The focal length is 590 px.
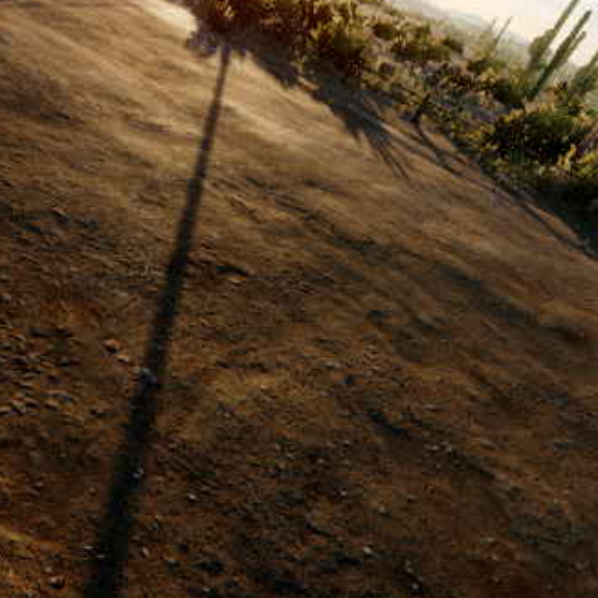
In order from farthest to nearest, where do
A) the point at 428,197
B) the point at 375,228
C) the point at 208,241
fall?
the point at 428,197
the point at 375,228
the point at 208,241

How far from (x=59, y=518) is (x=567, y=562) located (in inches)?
151

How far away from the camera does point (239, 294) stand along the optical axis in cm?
561

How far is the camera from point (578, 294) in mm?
11403

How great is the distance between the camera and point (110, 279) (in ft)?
15.6

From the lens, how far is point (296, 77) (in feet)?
54.9

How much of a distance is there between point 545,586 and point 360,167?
27.5 ft

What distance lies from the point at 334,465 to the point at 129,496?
5.33 ft

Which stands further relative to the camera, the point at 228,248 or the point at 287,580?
the point at 228,248

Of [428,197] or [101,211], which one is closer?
[101,211]

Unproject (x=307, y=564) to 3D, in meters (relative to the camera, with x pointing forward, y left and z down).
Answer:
(3.35, -0.04, 1.55)

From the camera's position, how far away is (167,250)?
5.57 m

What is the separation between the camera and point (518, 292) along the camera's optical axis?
31.4 feet

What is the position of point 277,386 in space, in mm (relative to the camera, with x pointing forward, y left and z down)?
(4642, 188, 698)

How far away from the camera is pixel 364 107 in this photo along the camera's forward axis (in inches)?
714

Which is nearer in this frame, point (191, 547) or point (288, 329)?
point (191, 547)

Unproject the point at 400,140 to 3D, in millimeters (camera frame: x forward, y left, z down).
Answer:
(16255, -2387, -3918)

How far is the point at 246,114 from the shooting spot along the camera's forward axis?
10705mm

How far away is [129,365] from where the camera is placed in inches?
158

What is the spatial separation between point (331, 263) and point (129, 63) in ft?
19.0

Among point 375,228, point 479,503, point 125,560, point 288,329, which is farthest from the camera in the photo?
point 375,228

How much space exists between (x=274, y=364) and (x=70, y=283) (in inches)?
70.4

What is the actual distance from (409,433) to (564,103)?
77542mm
